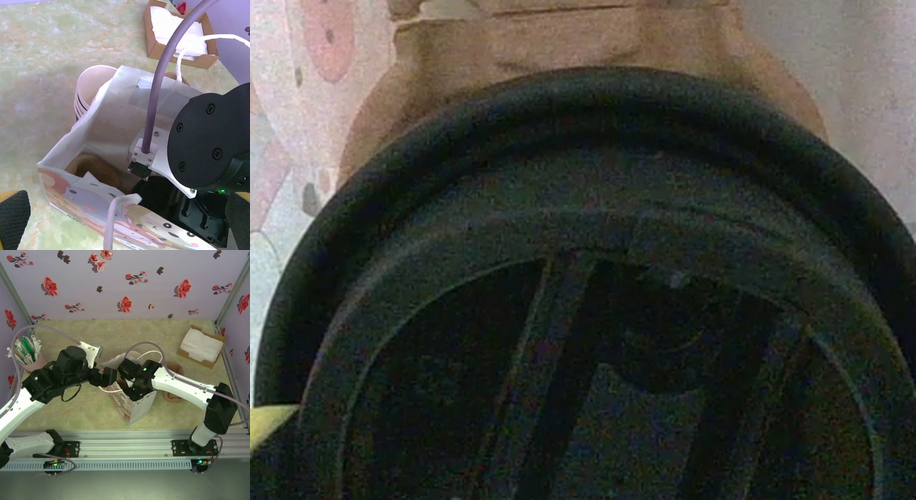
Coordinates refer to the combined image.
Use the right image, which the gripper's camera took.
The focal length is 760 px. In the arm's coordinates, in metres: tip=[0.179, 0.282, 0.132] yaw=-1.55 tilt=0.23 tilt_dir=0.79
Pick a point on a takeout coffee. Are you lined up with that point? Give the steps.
Takeout coffee: pixel (609, 313)
Where the gripper would land: (609, 435)
Offset right in the image ≈ 0.001 m
Offset up in the image ≈ 0.019 m
Image right, in the arm's axes = (cos(yaw), sin(yaw)) = (cos(-1.55), sin(-1.55)) = (0.021, -1.000)
Image up, in the arm's axes = (-sin(yaw), cos(yaw)) = (1.000, 0.021)
Move = offset right × image right + offset up × image up = 0.001 × (0.021, -1.000) + 0.019 × (1.000, 0.021) = (0.019, -0.001) m
Target = tip + move = (0.179, 0.282) + (0.019, -0.001) = (0.198, 0.281) m
Length of the move = √(0.019² + (-0.001)²) = 0.019 m
Lined up (within 0.02 m)? 0.019 < 0.02, so yes
